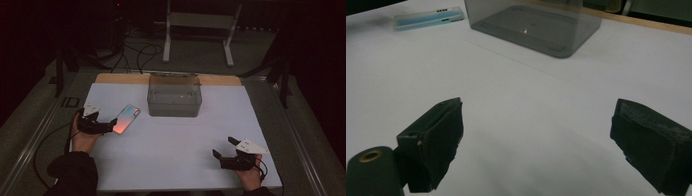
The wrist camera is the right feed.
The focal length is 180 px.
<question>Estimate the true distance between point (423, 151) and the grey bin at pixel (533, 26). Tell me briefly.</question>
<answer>approx 24.5 centimeters</answer>
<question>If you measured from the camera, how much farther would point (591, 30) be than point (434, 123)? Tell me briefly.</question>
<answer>It's 24.2 centimeters deeper.</answer>
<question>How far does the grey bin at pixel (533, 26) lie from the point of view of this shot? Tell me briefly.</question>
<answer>Maybe 26.4 centimeters.</answer>
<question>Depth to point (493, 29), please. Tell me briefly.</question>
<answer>Around 32.0 centimeters.</answer>
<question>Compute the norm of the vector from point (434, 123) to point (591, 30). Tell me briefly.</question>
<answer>Close to 31.9 centimeters.</answer>
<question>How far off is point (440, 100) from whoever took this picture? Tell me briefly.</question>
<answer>21.7 centimeters or so.</answer>
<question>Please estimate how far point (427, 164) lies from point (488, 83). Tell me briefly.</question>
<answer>17.9 centimeters</answer>
